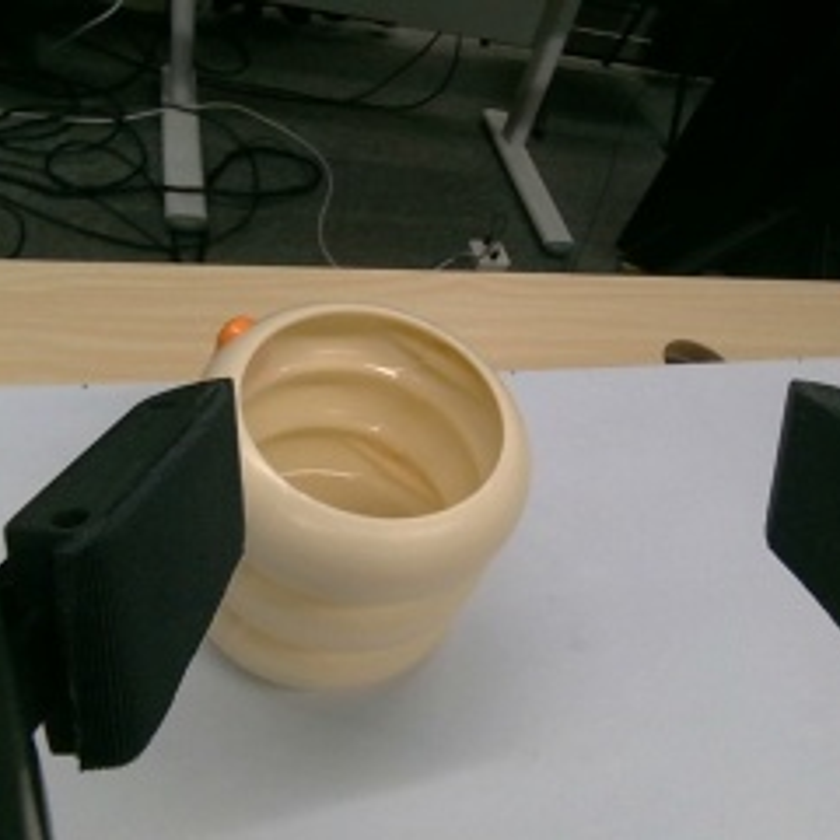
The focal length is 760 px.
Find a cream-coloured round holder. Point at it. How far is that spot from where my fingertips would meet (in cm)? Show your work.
Where the fingertips would meet: pixel (527, 463), depth: about 11.2 cm
Cream-coloured round holder: pixel (383, 446), depth: about 27.8 cm
Forward = object depth - fingertip depth = 27.8 - 11.2 = 16.6 cm
Right of the fingertips: about -3.7 cm
Down from the fingertips: about 0.3 cm
Straight-line distance = sqrt(forward^2 + right^2 + down^2) = sqrt(16.6^2 + (-3.7)^2 + 0.3^2) = 17.0 cm
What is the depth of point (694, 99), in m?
2.19
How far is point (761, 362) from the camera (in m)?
0.46
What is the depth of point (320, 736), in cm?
25.3
